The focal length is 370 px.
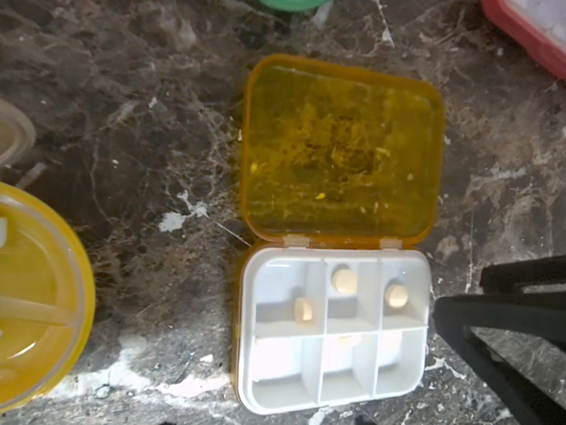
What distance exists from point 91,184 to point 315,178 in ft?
0.309

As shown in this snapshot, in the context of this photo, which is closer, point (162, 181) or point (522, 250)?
point (162, 181)

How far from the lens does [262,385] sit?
159 mm

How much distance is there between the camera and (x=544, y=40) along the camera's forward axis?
0.655 ft

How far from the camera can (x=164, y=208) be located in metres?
0.147

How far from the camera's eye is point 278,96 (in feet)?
0.537

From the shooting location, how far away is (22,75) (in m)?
0.127

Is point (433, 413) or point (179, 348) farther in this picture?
point (433, 413)

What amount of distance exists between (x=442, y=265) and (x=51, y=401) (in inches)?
7.57

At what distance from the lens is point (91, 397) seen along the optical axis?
0.452 ft

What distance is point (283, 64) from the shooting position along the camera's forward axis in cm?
16.3

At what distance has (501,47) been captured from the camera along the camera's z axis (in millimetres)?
213

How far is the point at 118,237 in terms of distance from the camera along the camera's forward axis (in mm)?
141

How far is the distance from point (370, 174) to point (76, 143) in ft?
0.422

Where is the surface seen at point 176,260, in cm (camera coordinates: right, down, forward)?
(-4.4, 1.9, 14.9)

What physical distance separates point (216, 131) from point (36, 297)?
0.293 ft

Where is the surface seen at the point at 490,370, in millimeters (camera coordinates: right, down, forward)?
(78, 56, 141)

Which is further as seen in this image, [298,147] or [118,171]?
[298,147]

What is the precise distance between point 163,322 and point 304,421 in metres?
0.084

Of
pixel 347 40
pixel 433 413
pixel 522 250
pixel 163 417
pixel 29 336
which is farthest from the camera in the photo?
pixel 522 250

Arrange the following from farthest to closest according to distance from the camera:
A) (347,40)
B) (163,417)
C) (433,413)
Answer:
(433,413) → (347,40) → (163,417)

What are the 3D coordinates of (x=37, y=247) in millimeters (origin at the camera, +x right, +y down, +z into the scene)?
(-86, 12, 123)

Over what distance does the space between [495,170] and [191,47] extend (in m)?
0.173
